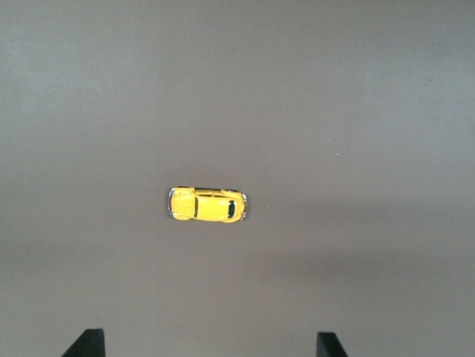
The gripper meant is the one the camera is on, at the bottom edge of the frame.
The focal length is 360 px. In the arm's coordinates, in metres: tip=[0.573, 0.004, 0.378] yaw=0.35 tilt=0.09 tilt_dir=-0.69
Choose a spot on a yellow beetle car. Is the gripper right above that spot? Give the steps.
Yellow beetle car: at (202, 204)
Where the gripper would land: (215, 203)
Offset right in the picture ≈ -0.017 m
Offset up in the picture ≈ 0.000 m
Picture right, in the arm's axes = (cos(yaw), sin(yaw)) = (cos(0.35), sin(0.35)) = (0.939, 0.343)
Picture up, in the arm's axes = (-sin(yaw), cos(yaw)) = (-0.343, 0.939)
Move = offset right · picture right + offset up · picture up = -0.017 · (0.939, 0.343) + 0.000 · (-0.343, 0.939) = (-0.016, -0.006) m
New position = tip + move = (0.573, 0.004) + (-0.016, -0.006) = (0.557, -0.002) m
Length of the move = √((-0.016)² + (-0.006)²) = 0.017 m
Lined up (within 0.02 m)? 0.017 < 0.02, so yes
